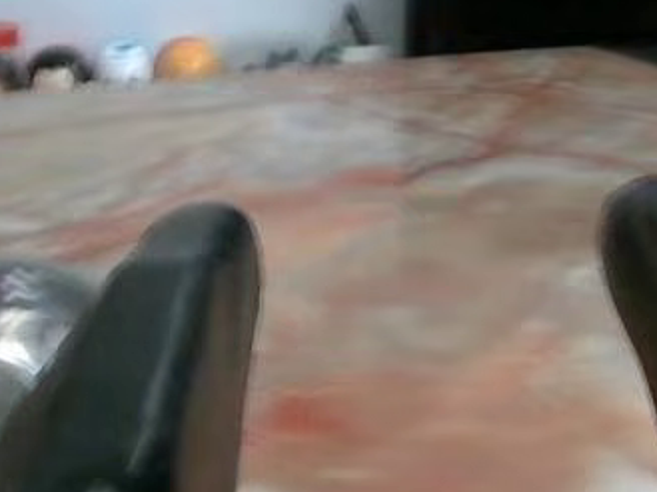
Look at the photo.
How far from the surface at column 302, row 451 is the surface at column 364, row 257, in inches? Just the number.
6.1
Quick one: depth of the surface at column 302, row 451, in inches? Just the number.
10.6
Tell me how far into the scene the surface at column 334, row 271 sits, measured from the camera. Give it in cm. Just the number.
39.4
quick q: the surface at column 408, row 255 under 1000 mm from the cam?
Yes
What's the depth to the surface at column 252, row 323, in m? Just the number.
0.091
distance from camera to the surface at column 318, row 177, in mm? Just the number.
526
